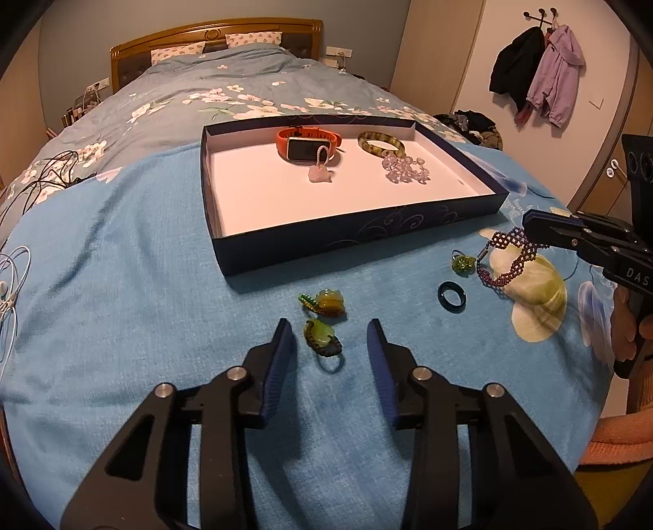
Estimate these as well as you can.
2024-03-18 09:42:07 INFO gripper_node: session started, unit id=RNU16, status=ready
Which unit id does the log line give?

The unit id in the log line is RNU16.

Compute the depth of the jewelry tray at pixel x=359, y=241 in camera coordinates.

From the viewpoint of this photo, the jewelry tray at pixel x=359, y=241 is 17.4 cm away.

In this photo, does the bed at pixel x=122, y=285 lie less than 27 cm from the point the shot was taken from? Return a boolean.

true

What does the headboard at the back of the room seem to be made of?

Wood

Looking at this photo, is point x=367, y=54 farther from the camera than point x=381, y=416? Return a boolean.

true

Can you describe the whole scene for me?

A bedroom is seen from a gripper's camera, with an open shallow box holding a watch and some jewelry on a cloth-covered surface in front. A few more small pieces of jewelry lie loose on the cloth. Behind it are a bed with a floral cover and some jackets hanging on a wall rack.

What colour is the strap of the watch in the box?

Orange

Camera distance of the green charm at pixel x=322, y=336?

The distance from the camera to the green charm at pixel x=322, y=336 is 12.4 cm.

